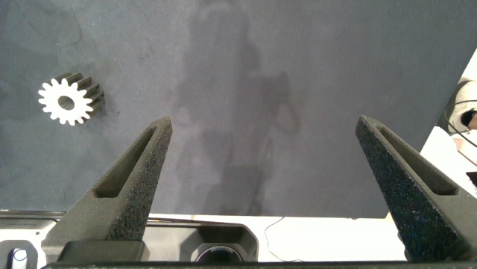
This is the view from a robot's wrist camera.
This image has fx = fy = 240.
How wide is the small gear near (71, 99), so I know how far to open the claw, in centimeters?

5.7 cm.

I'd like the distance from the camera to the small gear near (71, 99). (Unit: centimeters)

25.6 cm.

